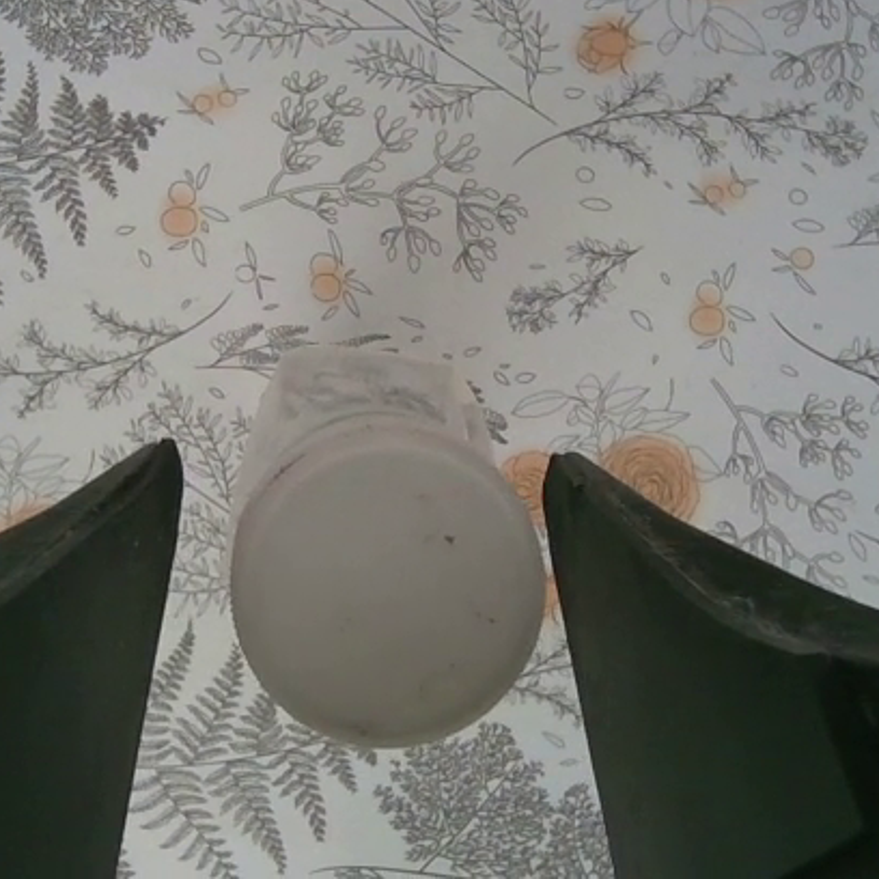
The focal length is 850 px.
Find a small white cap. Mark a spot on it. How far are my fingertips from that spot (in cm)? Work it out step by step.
Where the fingertips would meet: at (362, 467), depth ≈ 14.9 cm
Small white cap: at (384, 567), depth ≈ 11.9 cm
Forward = object depth − fingertip depth = 11.9 − 14.9 = -3.0 cm
Right of the fingertips ≈ 0.3 cm
Down from the fingertips ≈ 1.0 cm
Straight-line distance = √(forward² + right² + down²) = √((-3.0)² + 0.3² + 1.0²) = 3.2 cm
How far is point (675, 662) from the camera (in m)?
0.087
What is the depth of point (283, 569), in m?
0.119
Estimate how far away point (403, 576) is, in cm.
11.9
